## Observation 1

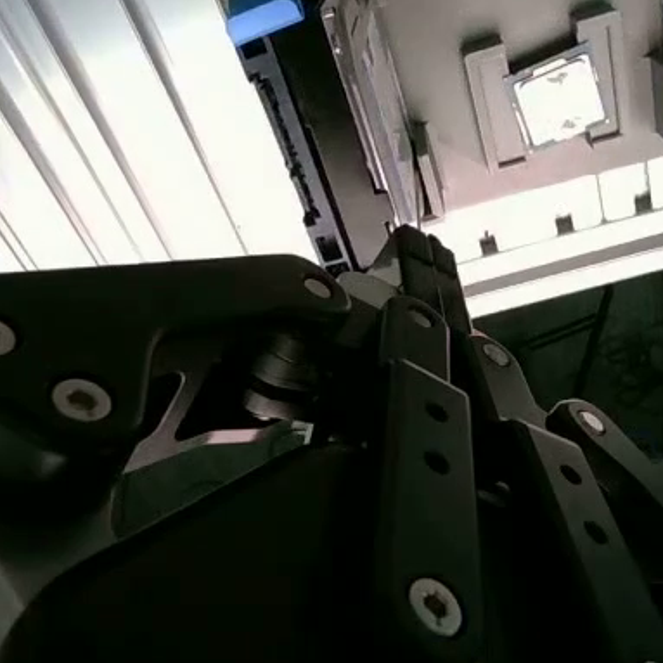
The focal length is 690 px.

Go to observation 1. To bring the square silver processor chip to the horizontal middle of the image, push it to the left.
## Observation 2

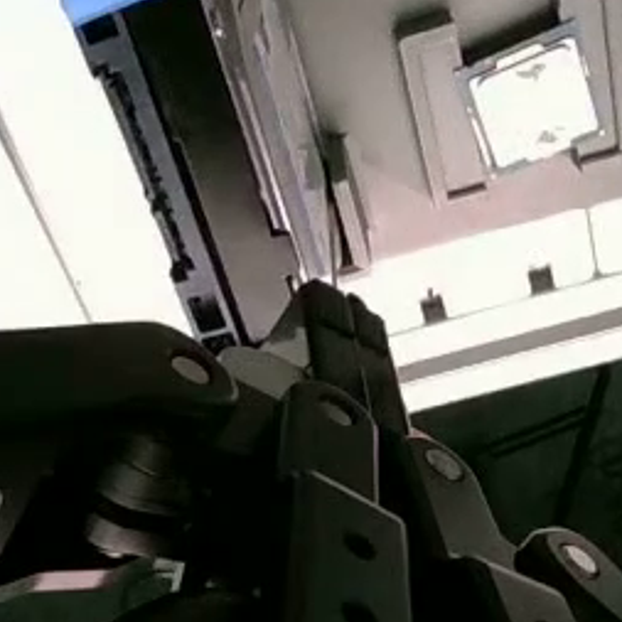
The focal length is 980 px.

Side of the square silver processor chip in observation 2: right.
